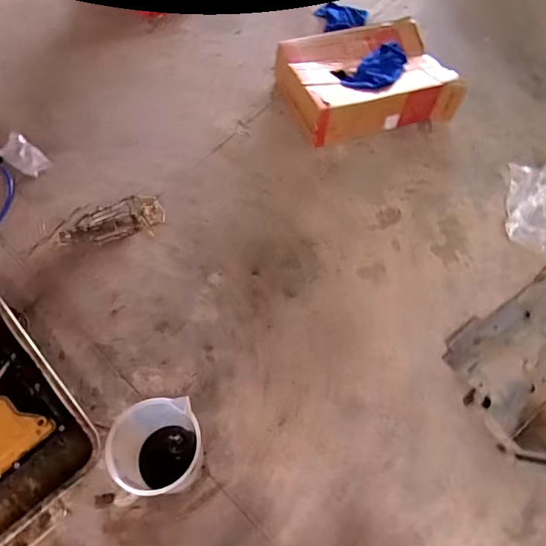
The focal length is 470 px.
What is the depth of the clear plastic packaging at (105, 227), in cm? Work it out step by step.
Opposite edges: (34, 244), (164, 221)
Actual span ≈ 41.1 cm
Span in the image = √((164 - 34)² + (244 - 221)²) = 132 px
Distance from the camera = focal length · actual span / span in the image = 470 · 41.1 / 132 = 146.3 cm
